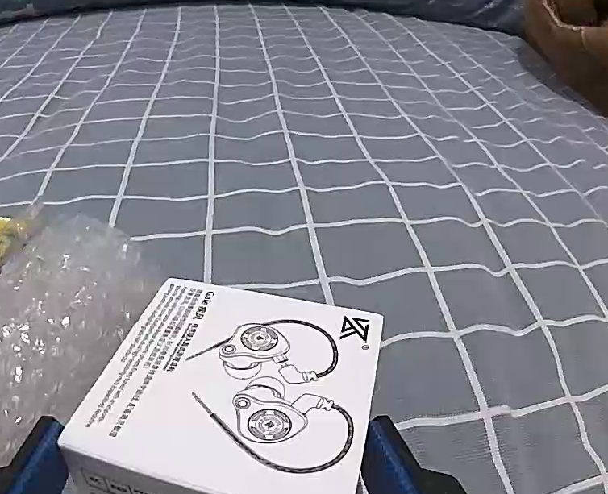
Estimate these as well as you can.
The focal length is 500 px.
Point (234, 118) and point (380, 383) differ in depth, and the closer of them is point (380, 383).
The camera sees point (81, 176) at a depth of 27.3 cm.
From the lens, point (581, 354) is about 19.3 cm away.
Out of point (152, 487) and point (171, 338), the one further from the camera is point (171, 338).
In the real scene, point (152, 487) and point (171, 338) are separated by 4.1 cm, point to point.
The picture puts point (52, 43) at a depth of 51.2 cm.
